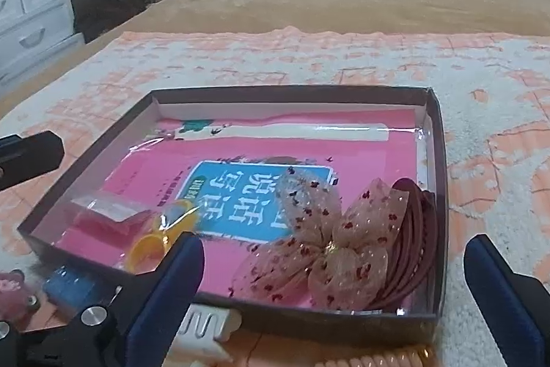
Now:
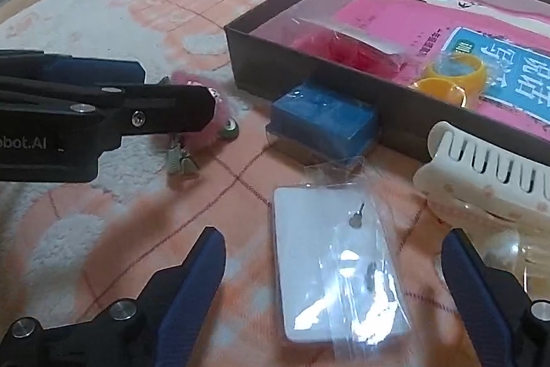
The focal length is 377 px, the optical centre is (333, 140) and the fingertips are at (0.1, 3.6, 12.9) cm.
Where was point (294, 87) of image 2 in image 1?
[61, 266]
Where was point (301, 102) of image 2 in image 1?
[58, 281]
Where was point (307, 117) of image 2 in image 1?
[59, 294]
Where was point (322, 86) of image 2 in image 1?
[72, 266]
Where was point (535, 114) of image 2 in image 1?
[242, 237]
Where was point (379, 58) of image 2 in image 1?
[116, 226]
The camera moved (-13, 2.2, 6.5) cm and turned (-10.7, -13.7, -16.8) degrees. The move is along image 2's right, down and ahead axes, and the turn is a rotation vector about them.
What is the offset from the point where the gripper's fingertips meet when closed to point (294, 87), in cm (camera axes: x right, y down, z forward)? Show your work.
Match in image 1: (61, 266)
Lens distortion: too large to triangulate
Depth ≈ 19.0 cm
Right of the camera = (x - centre x) × depth / focal length = (294 - 333) × 19.0 / 377 = -2.0 cm
Down from the camera = (y - centre y) × depth / focal length = (87 - 140) × 19.0 / 377 = -2.7 cm
From the fingertips = (right, down, depth) - fingertips = (-2.0, -2.7, 19.0) - (0.1, 3.6, 12.9) = (-2.1, -6.3, 6.1) cm
Would closing now pinch that exact spot? no
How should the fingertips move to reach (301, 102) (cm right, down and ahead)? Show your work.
Match in image 1: (58, 281)
Lens distortion: too large to triangulate
Depth ≈ 16.6 cm
Right of the camera = (x - centre x) × depth / focal length = (301 - 333) × 16.6 / 377 = -1.4 cm
Down from the camera = (y - centre y) × depth / focal length = (102 - 140) × 16.6 / 377 = -1.7 cm
From the fingertips = (right, down, depth) - fingertips = (-1.4, -1.7, 16.6) - (0.1, 3.6, 12.9) = (-1.5, -5.3, 3.7) cm
Would closing now pinch that exact spot? no
